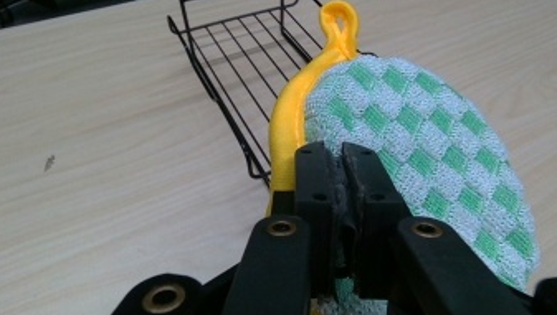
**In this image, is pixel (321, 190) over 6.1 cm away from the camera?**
yes

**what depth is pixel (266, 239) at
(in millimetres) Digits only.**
69

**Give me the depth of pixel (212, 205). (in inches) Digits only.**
11

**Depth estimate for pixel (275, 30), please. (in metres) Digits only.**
0.41

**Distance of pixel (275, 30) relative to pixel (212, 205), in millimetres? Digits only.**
233

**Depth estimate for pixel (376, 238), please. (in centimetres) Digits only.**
8

